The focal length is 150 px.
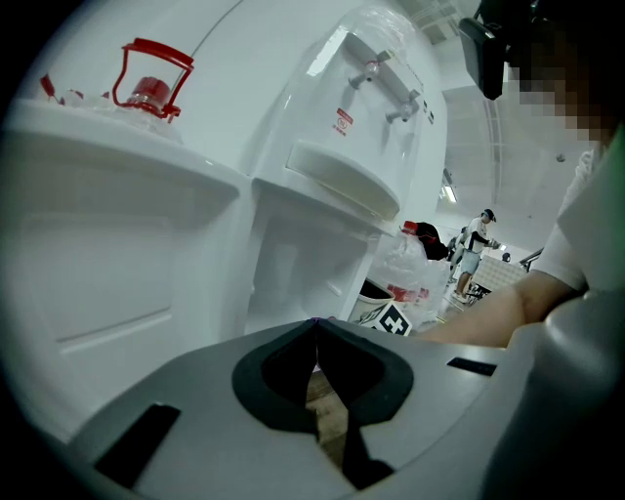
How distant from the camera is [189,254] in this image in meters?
0.132

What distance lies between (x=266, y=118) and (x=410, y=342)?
24.4 centimetres

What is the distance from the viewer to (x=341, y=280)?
0.337m

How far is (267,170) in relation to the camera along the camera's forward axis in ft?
0.461

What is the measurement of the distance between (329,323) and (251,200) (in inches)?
5.71

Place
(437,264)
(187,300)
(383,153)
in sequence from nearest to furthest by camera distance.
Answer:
(187,300)
(383,153)
(437,264)

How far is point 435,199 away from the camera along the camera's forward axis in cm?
95.7

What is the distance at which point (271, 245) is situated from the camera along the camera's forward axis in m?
0.229

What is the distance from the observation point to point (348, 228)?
265 mm

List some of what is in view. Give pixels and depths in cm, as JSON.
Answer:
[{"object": "white dispenser", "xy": [361, 128], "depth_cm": 20.5}, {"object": "drip tray", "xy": [342, 175], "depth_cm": 15.9}]

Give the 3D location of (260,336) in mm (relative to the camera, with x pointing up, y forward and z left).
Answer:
(-50, 76, 31)

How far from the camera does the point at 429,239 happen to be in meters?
0.514

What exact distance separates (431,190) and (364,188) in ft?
3.725

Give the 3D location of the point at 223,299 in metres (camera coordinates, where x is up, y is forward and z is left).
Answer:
(-0.063, 0.166, 0.114)

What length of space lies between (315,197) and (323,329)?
0.461 ft

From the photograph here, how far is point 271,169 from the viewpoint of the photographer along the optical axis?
142mm

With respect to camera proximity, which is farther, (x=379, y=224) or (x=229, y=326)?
(x=379, y=224)

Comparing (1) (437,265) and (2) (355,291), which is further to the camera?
(1) (437,265)
